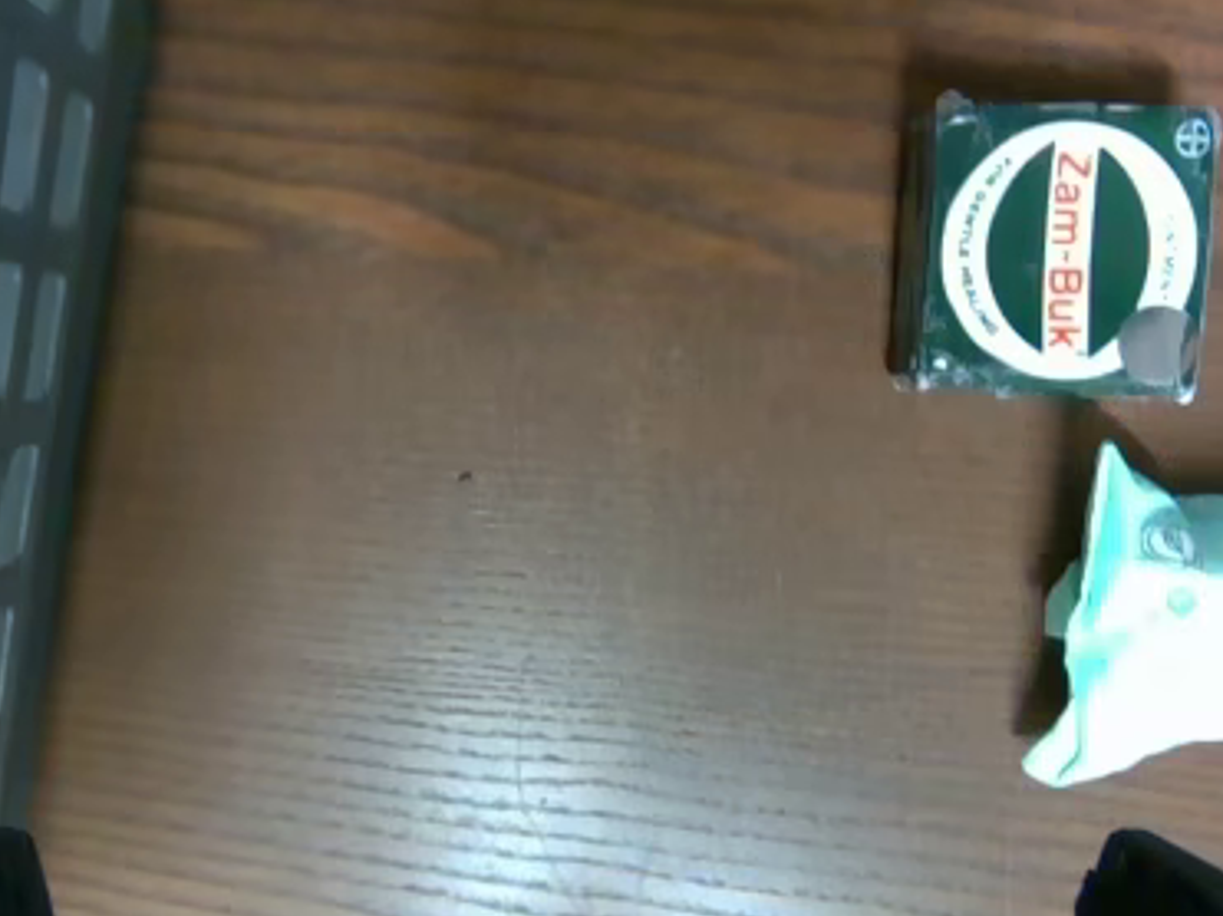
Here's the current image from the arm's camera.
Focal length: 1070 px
**If this photo were rotated 90 degrees clockwise, would the green Zam-Buk tin at (1056,212) end up nearer the bottom or top?**
Bottom.

**Suppose two copies of the green Zam-Buk tin at (1056,212) slid sideways at the same speed in opposite directions. Which way, left or right, is the one that exits the photo first going?**
Right.

